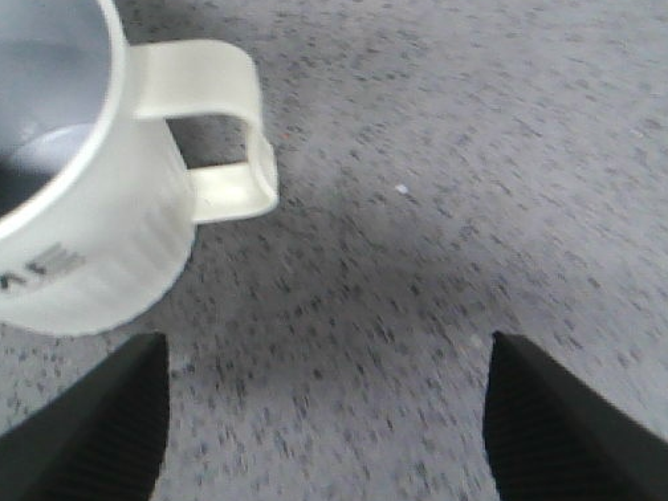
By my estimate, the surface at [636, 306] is 8.6 inches from the camera.
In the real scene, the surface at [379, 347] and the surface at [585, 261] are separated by 3.0 inches, point to point.
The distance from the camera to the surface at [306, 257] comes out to 8.8 inches.
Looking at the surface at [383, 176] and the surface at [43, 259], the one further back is the surface at [383, 176].
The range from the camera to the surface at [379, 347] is 8.4 inches.
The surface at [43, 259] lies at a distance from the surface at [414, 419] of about 4.8 inches.
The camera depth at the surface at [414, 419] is 8.2 inches.
